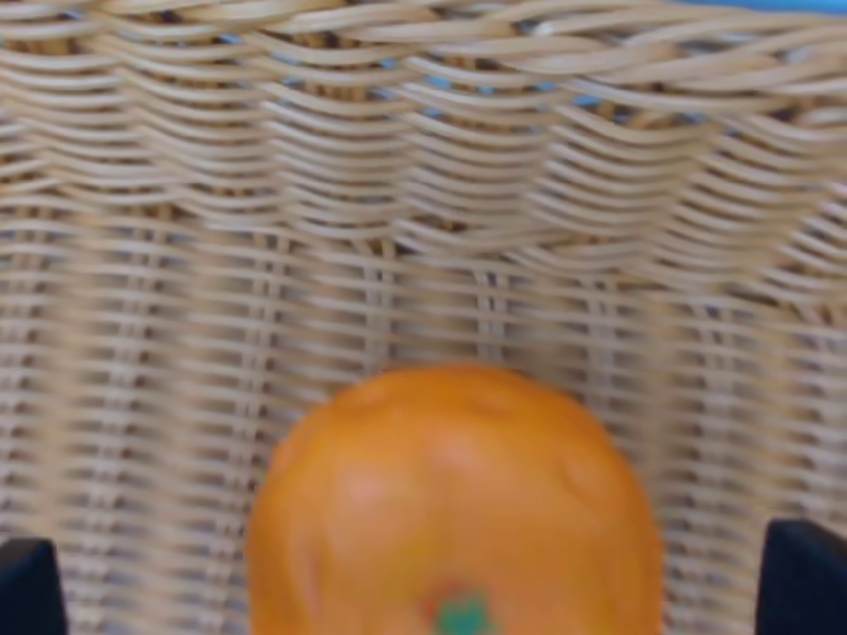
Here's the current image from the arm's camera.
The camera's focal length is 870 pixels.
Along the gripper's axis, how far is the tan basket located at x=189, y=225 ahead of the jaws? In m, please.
about 0.084m
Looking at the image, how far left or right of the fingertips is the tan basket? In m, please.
left by 0.045m
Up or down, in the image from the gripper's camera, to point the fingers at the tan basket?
up
